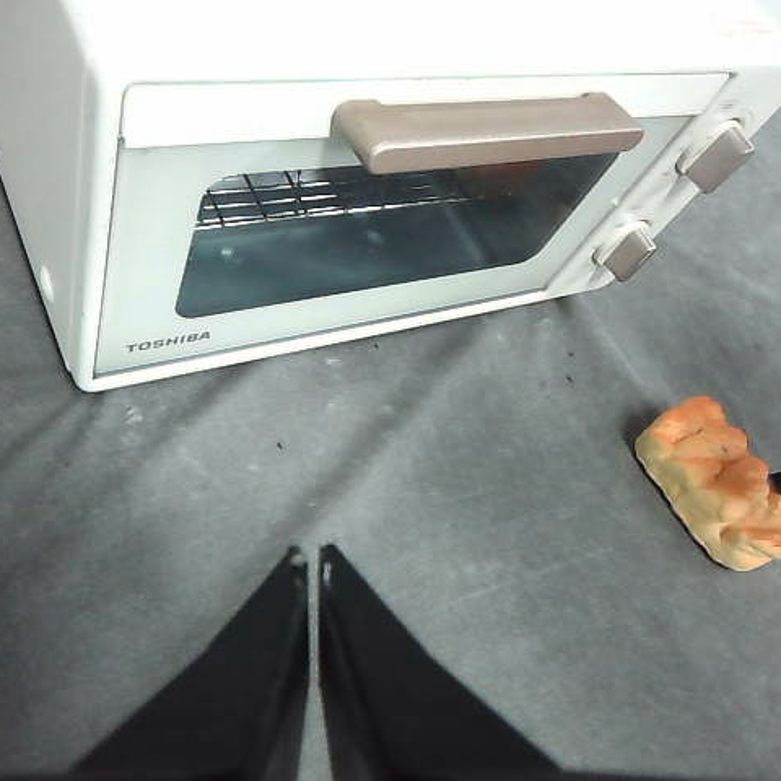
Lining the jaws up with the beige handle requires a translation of 0.064 m right and 0.066 m up.
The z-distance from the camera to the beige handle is 0.269 m.
